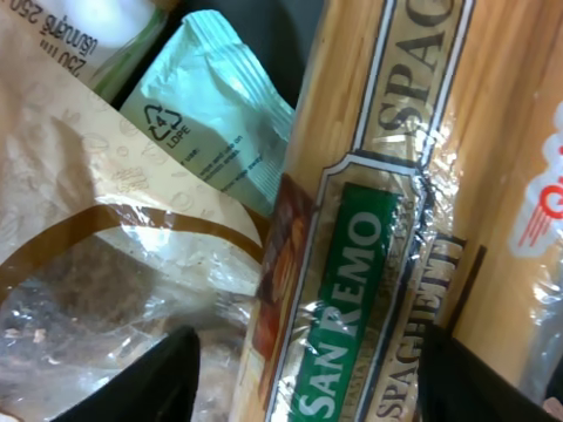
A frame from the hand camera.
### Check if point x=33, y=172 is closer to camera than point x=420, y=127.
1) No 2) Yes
1) No

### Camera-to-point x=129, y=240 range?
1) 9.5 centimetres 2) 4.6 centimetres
1) 9.5 centimetres

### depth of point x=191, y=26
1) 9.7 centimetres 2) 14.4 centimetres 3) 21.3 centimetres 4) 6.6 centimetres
1) 9.7 centimetres

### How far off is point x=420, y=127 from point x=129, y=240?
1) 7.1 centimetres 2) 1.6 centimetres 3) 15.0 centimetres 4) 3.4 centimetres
1) 7.1 centimetres

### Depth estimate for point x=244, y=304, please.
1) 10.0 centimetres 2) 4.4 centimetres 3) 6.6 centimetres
1) 10.0 centimetres

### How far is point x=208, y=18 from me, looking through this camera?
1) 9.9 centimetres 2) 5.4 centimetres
1) 9.9 centimetres

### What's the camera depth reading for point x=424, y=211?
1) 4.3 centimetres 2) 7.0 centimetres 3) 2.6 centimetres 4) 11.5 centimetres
2) 7.0 centimetres

